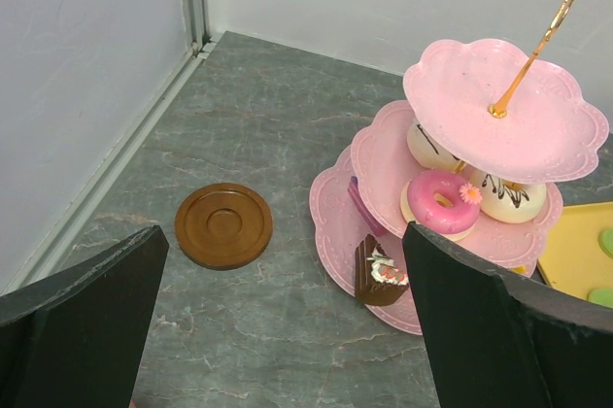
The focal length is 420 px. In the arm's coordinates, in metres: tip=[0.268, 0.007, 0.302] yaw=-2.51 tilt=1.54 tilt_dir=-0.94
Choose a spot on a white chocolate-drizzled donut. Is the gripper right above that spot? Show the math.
White chocolate-drizzled donut: pixel (513, 202)
Where the gripper would land: (258, 402)
Error right in the picture ≈ 0.216 m
Error up in the picture ≈ 0.137 m
Picture right, in the arm's axes = (cos(yaw), sin(yaw)) = (cos(-2.51), sin(-2.51)) = (-0.807, -0.590)
Picture up, in the arm's axes = (-sin(yaw), cos(yaw)) = (0.590, -0.807)
Move = error right × picture right + error up × picture up = 0.216 × (-0.807, -0.590) + 0.137 × (0.590, -0.807) = (-0.093, -0.238) m
Target = tip + move = (0.268, 0.007) + (-0.093, -0.238) = (0.175, -0.231) m
Distance to move = √((-0.093)² + (-0.238)²) = 0.256 m
Lined up (within 0.02 m)? 0.256 ≥ 0.02, so no
